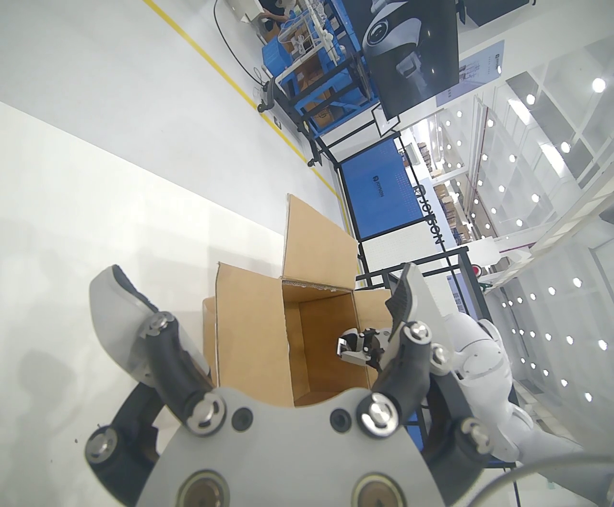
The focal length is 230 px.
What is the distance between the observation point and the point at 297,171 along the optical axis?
8.173ft

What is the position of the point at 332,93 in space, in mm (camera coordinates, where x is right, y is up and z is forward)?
(451, 1914, 2618)

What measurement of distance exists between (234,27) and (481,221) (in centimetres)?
552.4

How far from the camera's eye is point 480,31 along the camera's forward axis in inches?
91.13

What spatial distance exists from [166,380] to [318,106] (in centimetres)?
309.0

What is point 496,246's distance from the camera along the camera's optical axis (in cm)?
422.9

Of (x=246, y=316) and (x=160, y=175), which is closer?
(x=246, y=316)

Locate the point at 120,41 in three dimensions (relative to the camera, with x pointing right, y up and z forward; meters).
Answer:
(-0.878, 1.096, 1.049)

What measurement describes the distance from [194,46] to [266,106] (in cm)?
71.3

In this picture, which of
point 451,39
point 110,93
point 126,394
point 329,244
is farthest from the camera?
point 451,39

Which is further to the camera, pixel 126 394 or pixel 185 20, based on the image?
pixel 185 20

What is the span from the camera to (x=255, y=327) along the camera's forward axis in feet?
0.753

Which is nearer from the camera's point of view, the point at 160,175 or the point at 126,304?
the point at 126,304

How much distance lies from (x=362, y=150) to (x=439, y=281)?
2255 mm

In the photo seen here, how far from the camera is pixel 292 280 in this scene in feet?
1.057

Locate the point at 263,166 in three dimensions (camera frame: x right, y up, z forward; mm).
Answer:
(-253, 768, 1930)

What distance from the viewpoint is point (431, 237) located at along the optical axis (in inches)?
117.60

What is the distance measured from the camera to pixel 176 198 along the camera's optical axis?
0.392 m

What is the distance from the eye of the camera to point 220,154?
1.503 meters

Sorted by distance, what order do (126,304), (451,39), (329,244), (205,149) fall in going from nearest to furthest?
(126,304) < (329,244) < (205,149) < (451,39)

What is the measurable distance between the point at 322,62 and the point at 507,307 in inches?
229.73

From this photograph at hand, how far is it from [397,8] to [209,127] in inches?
71.07

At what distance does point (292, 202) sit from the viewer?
32.9 cm
